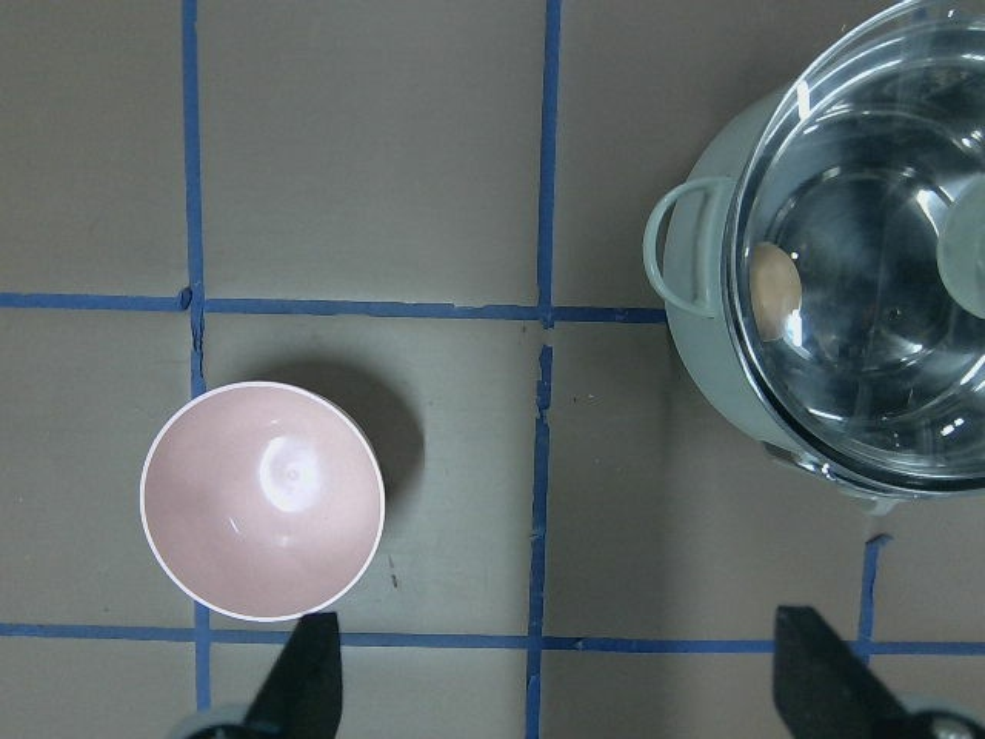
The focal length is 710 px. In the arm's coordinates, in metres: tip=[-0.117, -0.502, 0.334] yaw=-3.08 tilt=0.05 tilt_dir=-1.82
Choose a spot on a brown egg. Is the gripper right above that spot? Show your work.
Brown egg: pixel (774, 280)
Spot straight below the gripper: (511, 424)
Error right in the image ≈ 0.152 m
Error up in the image ≈ 0.090 m
Image right, in the arm's axes = (cos(yaw), sin(yaw)) = (cos(-3.08), sin(-3.08)) = (-0.998, -0.062)
Image up, in the arm's axes = (-sin(yaw), cos(yaw)) = (0.062, -0.998)
Move = error right × image right + error up × image up = 0.152 × (-0.998, -0.062) + 0.090 × (0.062, -0.998) = (-0.146, -0.099) m
Goal = tip + move = (-0.117, -0.502) + (-0.146, -0.099) = (-0.263, -0.601) m
Distance to move = √((-0.146)² + (-0.099)²) = 0.176 m
Lined up (within 0.02 m)? 0.176 ≥ 0.02, so no
